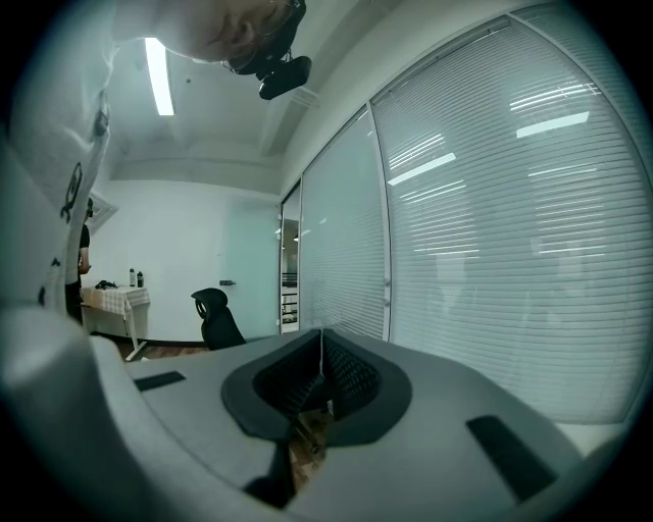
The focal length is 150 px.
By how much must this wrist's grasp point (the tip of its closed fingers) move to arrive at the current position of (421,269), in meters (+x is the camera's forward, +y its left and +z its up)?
(0.452, -0.384, 0.003)

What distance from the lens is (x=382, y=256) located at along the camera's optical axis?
72.5 cm

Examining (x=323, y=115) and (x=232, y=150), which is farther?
(x=232, y=150)

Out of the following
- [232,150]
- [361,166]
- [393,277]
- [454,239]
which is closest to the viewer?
[454,239]

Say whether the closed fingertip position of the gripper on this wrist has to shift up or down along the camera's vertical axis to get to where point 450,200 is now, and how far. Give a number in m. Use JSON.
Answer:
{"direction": "up", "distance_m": 0.262}

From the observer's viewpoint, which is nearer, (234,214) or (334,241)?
(334,241)

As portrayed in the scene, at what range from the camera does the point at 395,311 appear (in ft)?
2.115

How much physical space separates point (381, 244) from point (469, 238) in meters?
0.391

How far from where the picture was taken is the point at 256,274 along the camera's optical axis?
2.170 meters

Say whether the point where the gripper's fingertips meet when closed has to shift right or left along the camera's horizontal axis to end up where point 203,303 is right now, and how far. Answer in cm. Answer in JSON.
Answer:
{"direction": "left", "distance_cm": 63.6}

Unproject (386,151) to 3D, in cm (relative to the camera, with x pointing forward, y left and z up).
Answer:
(70.0, -31.4, 56.5)

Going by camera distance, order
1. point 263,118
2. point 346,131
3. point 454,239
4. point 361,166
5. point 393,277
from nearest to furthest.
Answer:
point 454,239, point 393,277, point 361,166, point 346,131, point 263,118

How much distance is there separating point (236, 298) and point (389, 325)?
211.0cm

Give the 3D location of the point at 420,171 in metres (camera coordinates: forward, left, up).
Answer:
(0.552, -0.400, 0.366)

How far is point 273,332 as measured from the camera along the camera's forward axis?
7.262ft

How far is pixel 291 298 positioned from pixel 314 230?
4.740 ft

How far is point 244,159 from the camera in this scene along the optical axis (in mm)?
2184

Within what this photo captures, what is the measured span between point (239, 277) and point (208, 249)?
60.6 centimetres

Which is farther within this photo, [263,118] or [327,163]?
[263,118]

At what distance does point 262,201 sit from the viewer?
7.518 feet

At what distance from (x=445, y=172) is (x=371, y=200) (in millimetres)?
390

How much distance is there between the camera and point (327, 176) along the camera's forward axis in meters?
1.198

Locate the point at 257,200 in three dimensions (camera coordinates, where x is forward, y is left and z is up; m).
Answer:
(2.252, 1.105, 0.904)

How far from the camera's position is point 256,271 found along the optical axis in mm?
2173

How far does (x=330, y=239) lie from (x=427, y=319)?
2.619 ft

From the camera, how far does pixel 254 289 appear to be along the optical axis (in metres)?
2.135

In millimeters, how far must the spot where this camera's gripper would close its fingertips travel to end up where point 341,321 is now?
941
